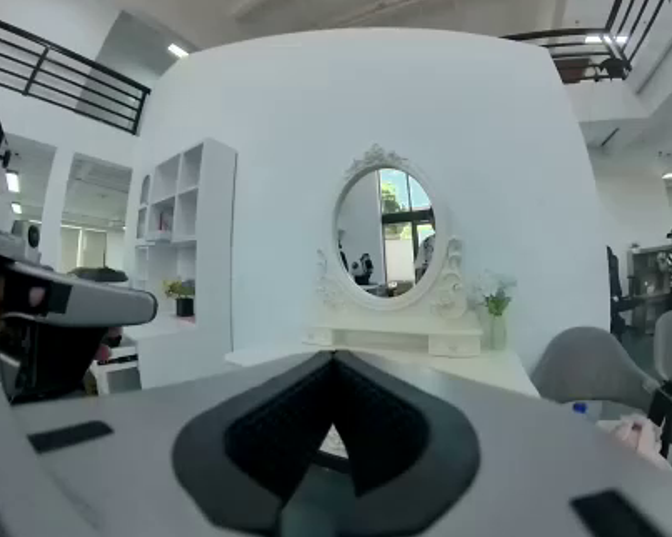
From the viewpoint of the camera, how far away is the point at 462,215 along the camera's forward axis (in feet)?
3.058

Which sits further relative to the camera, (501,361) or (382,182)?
(382,182)

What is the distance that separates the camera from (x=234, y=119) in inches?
60.01

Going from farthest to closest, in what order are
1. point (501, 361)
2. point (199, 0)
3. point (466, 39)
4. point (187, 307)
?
1. point (199, 0)
2. point (187, 307)
3. point (466, 39)
4. point (501, 361)

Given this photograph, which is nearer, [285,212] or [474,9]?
[285,212]

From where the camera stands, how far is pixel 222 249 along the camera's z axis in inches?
57.67

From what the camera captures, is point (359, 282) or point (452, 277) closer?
point (452, 277)

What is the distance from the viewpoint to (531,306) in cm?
84.3

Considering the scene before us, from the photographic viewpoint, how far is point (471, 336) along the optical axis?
0.800 meters

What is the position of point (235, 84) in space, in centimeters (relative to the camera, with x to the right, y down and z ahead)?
(-78.1, -139.1, 153.6)

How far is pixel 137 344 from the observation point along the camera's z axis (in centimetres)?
101.8

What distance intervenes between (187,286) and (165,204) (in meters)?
0.648

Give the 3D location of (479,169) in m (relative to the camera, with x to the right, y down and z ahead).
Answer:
(0.588, -0.384, 0.893)

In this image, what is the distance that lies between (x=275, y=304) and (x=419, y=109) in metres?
1.223

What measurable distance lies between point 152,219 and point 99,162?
5.279 ft

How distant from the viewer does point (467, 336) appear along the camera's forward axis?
2.638 feet

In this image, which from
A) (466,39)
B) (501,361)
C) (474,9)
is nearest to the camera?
(501,361)

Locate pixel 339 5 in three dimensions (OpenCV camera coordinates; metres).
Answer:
(0.083, -4.643, 3.050)

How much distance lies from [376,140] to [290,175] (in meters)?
0.500

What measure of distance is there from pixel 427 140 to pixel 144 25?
422.5cm

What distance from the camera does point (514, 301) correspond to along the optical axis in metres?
0.868

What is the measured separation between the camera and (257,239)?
55.62 inches

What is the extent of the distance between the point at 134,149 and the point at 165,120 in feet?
2.499
